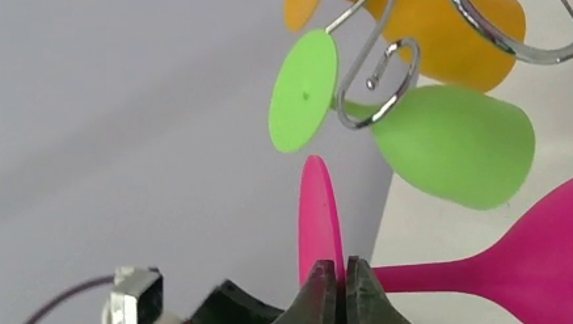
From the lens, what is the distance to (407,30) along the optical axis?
414 mm

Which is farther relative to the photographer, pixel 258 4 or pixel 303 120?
pixel 258 4

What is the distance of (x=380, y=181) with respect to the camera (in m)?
0.96

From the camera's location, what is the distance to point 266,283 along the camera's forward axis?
35.09 inches

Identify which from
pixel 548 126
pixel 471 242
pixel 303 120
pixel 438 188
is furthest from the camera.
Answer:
pixel 471 242

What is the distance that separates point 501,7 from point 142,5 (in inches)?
22.32

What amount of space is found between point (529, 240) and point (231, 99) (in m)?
0.76

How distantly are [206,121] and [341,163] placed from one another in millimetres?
230

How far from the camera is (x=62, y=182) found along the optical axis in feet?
2.64

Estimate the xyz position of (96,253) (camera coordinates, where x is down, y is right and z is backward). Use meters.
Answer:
(0.130, -0.263, -0.816)

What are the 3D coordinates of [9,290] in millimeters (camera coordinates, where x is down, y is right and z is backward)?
(172, -365, -783)

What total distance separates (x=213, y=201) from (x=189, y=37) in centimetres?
24.3

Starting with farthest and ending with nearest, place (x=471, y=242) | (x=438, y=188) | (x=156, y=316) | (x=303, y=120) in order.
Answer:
(x=471, y=242) > (x=156, y=316) > (x=438, y=188) > (x=303, y=120)

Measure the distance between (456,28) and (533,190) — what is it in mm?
280

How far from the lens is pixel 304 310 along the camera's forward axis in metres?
0.10

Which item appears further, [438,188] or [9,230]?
[9,230]

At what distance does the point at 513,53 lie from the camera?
1.067ft

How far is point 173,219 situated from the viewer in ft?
2.79

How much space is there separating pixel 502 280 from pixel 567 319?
0.71 inches

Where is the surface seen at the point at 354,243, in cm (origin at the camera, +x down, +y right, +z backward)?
(13.7, 11.7, -94.2)

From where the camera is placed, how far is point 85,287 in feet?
2.66

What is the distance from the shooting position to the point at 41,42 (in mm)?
800
